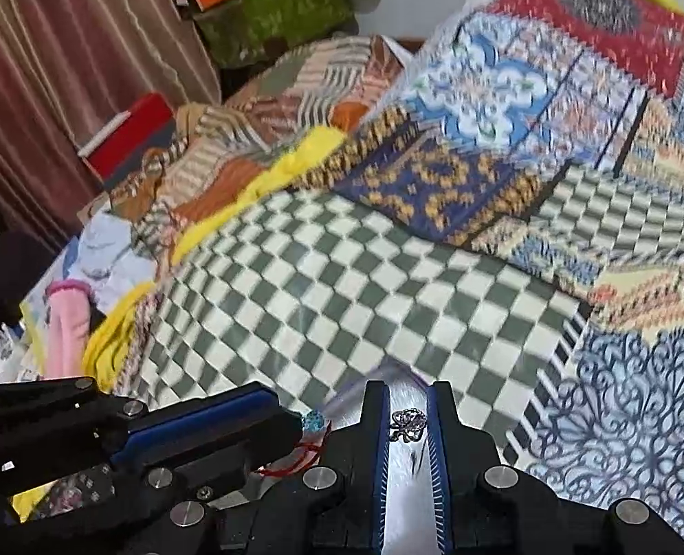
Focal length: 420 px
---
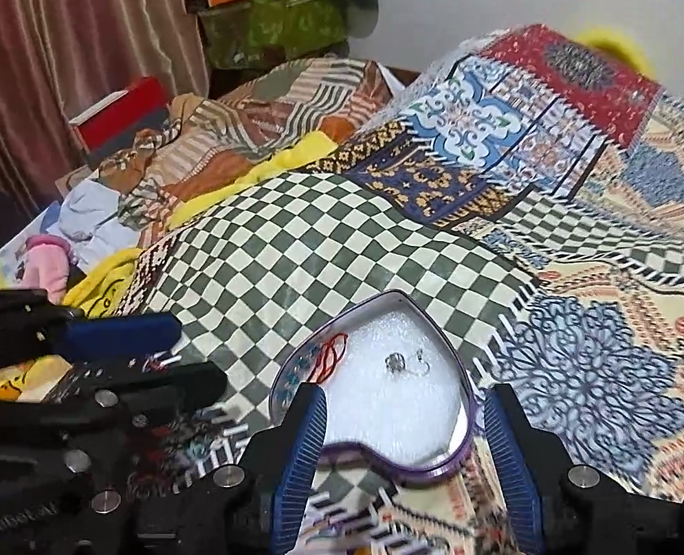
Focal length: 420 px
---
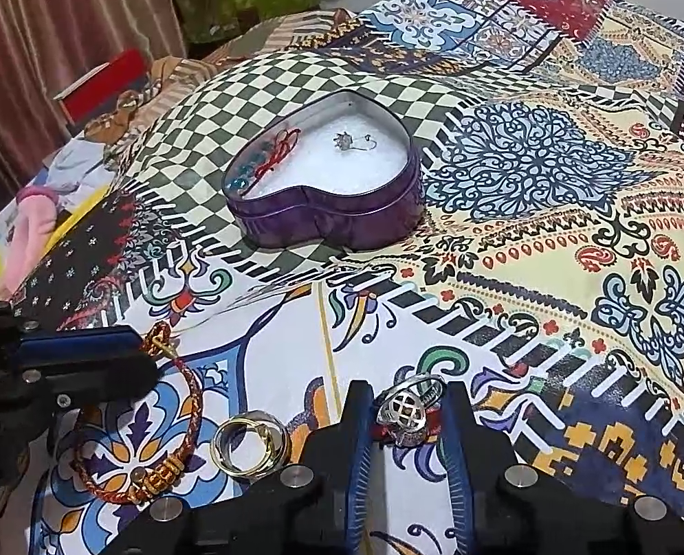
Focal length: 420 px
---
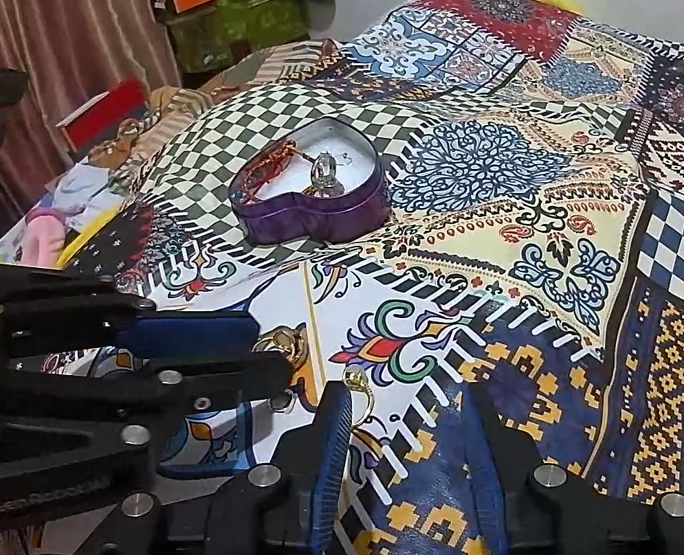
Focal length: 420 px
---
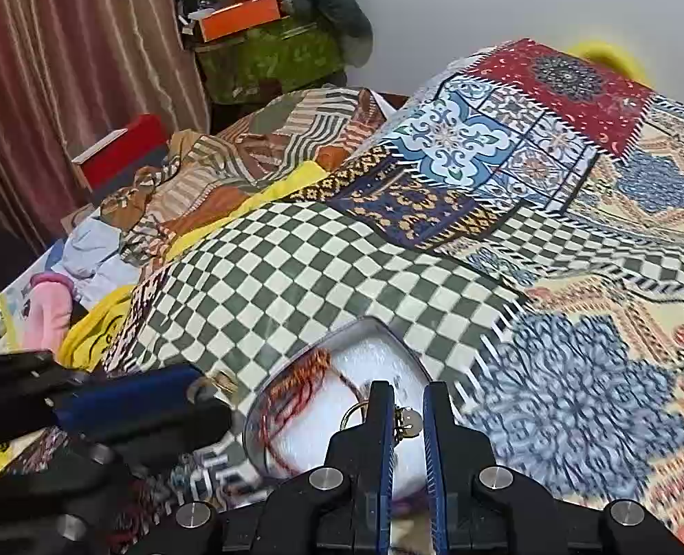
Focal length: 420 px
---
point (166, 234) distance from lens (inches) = 28
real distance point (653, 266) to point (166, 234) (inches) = 28
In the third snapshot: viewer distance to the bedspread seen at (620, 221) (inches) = 6
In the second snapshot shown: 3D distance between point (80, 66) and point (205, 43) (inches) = 21
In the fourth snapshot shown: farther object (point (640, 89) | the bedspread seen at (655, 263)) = point (640, 89)
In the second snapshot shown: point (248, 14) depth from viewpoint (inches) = 49
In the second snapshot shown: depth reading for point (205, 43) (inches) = 59
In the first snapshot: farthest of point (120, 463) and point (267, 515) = point (120, 463)
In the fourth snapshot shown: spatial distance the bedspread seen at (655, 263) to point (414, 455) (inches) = 7
